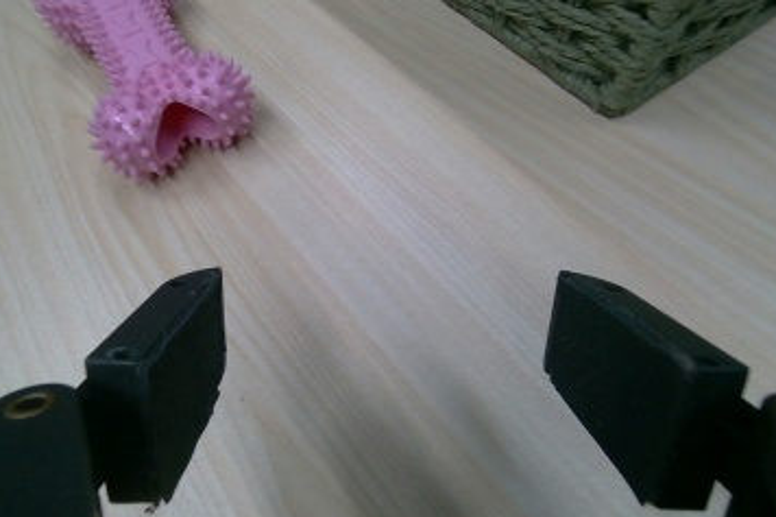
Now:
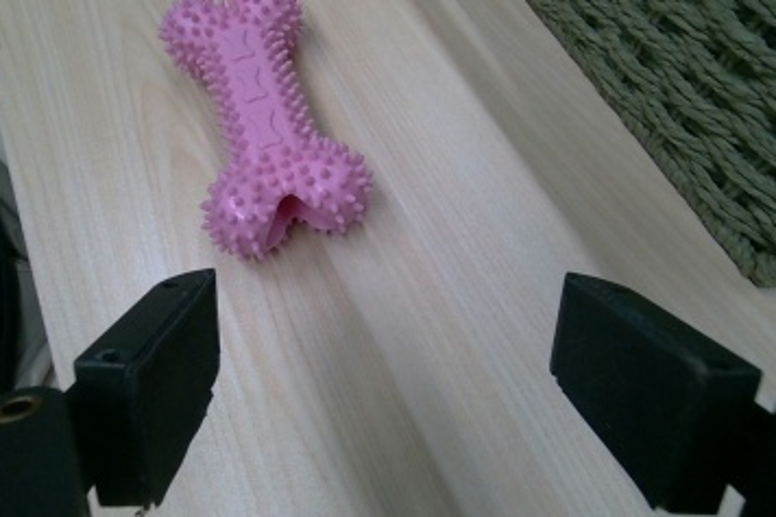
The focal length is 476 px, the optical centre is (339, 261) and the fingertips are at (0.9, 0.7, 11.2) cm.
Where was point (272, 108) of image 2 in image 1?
[147, 37]
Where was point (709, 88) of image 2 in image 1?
out of view
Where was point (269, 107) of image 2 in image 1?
[144, 37]
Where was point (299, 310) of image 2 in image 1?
[203, 219]
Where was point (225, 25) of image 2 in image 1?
out of view
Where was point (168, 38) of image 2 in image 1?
[43, 6]
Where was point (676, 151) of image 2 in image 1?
[515, 25]
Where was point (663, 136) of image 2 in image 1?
[502, 14]
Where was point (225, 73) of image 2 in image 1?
[101, 21]
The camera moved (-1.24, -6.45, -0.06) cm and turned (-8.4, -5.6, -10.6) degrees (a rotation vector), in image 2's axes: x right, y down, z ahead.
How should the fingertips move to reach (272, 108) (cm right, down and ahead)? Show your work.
In image 1: (147, 37)
Lens distortion: small
Corrected for the turn = (147, 37) rotated by (8.4, 5.6, 10.6) degrees = (237, -76)
Disparity in y = -76 − 108 = -184 px
Pixels from centre = -76 − 261 = -337 px
Depth = (focal length × move down − pixels from centre × move ahead) / disparity = (476 × (-6.45) − (-337) × (-0.06)) / (-184) = (-3070.2 − 20.22) / (-184) = -3090.42 / (-184) = 16.8 cm
Right of the camera = (x − centre x) × depth / focal length = (272 − 339) × 16.8 / 476 = -2.4 cm
Down from the camera = (y − centre y) × depth / focal length = (108 − 261) × 16.8 / 476 = -5.4 cm
From the fingertips = (right, down, depth) − fingertips = (-2.4, -5.4, 16.8) − (0.9, 0.7, 11.2) = (-3.3, -6.1, 5.6) cm
Between the fingers? no
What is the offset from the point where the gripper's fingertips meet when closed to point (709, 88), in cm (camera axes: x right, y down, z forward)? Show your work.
In image 1: out of view, so can't triangulate
Estimated depth ≈ 14.5 cm
Right of the camera = (x − centre x) × depth / focal length = (709 − 339) × 14.5 / 476 = 11.3 cm
Down from the camera = (y − centre y) × depth / focal length = (88 − 261) × 14.5 / 476 = -5.3 cm
From the fingertips = (right, down, depth) − fingertips = (11.3, -5.3, 14.5) − (0.9, 0.7, 11.2) = (10.4, -6.0, 3.3) cm
Between the fingers? no
